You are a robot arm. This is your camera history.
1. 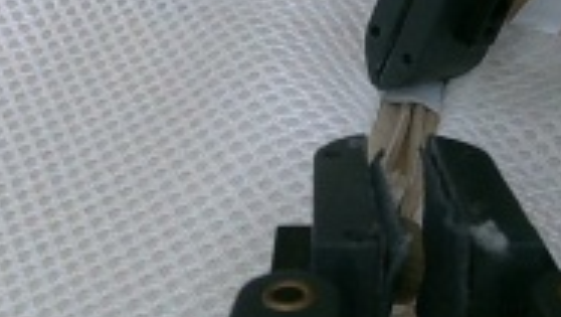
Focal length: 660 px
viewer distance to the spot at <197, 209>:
145 millimeters
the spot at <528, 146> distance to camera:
135 millimeters
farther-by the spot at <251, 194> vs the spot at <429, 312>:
59 millimeters
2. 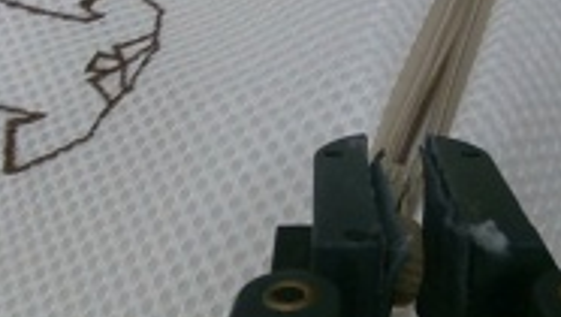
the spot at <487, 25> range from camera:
170 millimeters
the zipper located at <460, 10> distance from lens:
176 millimeters
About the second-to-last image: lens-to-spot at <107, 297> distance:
139 millimeters
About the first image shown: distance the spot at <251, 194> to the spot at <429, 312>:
65 millimeters
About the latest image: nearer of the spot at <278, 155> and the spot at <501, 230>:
the spot at <501, 230>
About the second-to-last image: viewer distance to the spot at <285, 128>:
150 millimeters
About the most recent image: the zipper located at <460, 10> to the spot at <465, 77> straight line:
24 millimeters
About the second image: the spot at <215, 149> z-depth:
167 millimeters
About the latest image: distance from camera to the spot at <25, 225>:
163 millimeters
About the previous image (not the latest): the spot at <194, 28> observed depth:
167 millimeters
